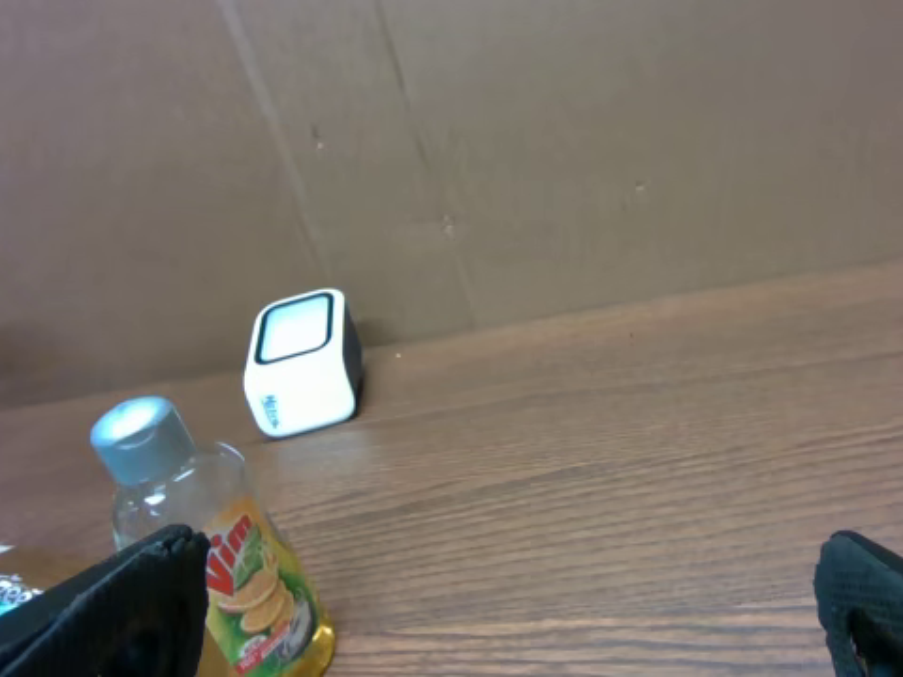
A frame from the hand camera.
So is the bottle at (x=181, y=480) left of the fingers, or right of them?
a: left b: right
-> a
depth of the bottle at (x=181, y=480)
a: 21.0 inches b: 10.1 inches
-> b
